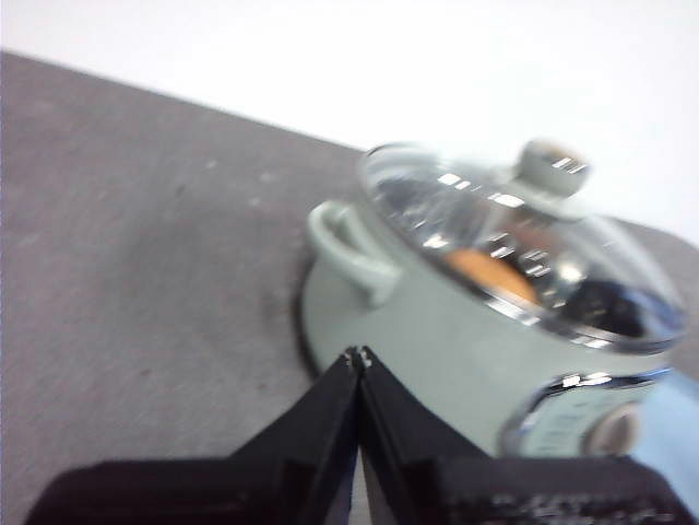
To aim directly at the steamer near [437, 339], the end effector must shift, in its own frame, down.
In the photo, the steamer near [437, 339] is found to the right of the gripper.
